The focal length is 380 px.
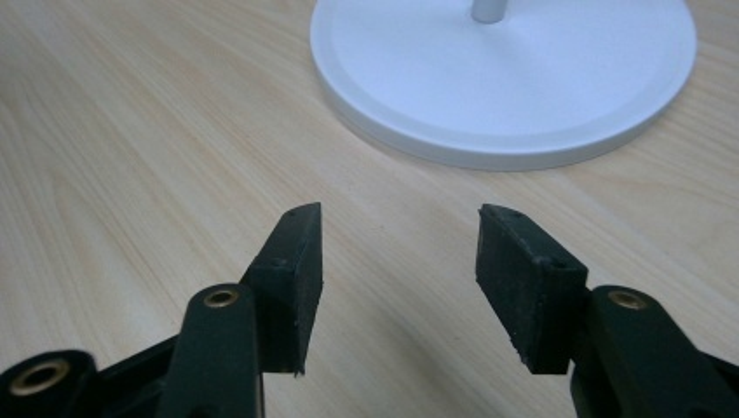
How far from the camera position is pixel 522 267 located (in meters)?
0.076

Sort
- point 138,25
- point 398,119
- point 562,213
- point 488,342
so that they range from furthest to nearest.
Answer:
point 138,25 → point 398,119 → point 562,213 → point 488,342

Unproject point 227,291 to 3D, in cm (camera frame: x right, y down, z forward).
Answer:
(-2.5, 1.5, 6.8)

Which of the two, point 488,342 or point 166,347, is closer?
point 166,347

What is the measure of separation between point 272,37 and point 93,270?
16.8 centimetres

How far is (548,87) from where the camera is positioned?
0.612ft

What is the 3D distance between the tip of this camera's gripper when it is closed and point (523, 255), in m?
0.044

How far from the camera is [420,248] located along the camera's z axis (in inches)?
6.33

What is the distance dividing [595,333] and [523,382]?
0.081 metres

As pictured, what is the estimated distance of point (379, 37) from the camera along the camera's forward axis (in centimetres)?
21.7

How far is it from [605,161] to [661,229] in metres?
0.038

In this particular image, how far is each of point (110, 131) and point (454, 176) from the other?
0.190 metres

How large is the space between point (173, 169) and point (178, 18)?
0.136 m

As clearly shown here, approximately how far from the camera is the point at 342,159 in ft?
0.616

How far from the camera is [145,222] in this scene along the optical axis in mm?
178

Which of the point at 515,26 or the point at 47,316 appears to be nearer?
the point at 47,316

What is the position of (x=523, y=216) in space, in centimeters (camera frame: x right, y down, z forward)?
(3.6, 0.2, 8.8)

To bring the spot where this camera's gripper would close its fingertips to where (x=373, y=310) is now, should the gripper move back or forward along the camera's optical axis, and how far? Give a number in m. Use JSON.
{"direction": "forward", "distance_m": 0.036}

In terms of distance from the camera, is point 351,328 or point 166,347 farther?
point 351,328

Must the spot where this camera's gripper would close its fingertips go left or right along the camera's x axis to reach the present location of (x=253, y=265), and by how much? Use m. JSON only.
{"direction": "left", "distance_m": 0.030}

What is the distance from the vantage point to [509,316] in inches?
3.21

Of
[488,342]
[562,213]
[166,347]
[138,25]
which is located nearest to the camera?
[166,347]

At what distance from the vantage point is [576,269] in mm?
68

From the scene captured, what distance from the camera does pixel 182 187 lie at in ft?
0.614

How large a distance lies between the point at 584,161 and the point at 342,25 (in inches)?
6.05

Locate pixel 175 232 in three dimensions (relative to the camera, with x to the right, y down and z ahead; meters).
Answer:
(-0.089, 0.011, 0.174)

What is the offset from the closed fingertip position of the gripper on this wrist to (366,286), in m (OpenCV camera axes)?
(-0.010, 0.025, 0.042)
